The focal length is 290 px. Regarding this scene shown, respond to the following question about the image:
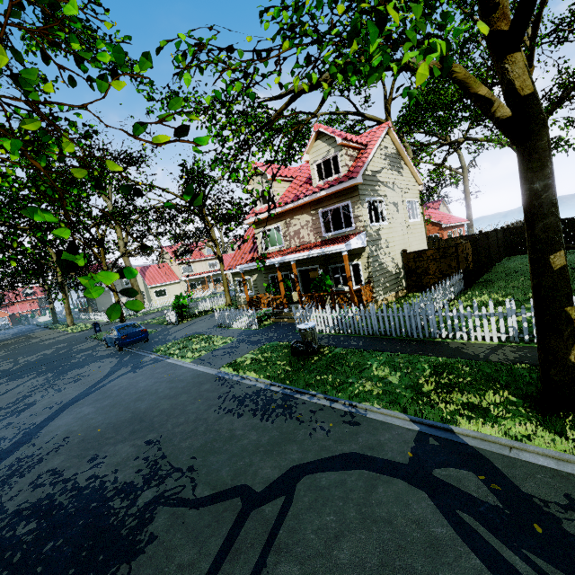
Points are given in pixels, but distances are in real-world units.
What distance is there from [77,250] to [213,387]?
818 cm

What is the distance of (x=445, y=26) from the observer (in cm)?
230

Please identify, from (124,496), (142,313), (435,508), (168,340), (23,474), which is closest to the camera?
(435,508)

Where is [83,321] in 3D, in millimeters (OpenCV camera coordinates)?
(-31615, 5211, 44469)

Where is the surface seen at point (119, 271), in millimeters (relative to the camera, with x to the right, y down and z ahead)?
(-1081, -101, 1845)

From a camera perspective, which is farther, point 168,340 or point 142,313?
point 142,313

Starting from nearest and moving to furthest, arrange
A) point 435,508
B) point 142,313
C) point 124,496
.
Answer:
point 435,508
point 124,496
point 142,313

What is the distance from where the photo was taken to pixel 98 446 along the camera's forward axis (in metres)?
6.81

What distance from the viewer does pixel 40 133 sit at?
311 centimetres

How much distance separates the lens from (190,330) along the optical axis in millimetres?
18953

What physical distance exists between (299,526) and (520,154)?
6.72 meters

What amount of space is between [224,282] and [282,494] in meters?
22.8

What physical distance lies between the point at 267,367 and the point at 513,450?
659 centimetres

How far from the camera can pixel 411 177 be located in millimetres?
18500

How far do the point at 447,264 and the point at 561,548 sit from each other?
1370cm

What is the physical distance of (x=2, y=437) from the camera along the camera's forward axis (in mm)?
8305

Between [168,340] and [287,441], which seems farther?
[168,340]

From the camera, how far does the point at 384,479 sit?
4289mm

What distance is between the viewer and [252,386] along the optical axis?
8547 mm

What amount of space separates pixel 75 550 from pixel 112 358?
43.3 ft

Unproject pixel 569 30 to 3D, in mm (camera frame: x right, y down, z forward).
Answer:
(14244, -13017, 14539)

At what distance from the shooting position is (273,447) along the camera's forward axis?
5.51 m
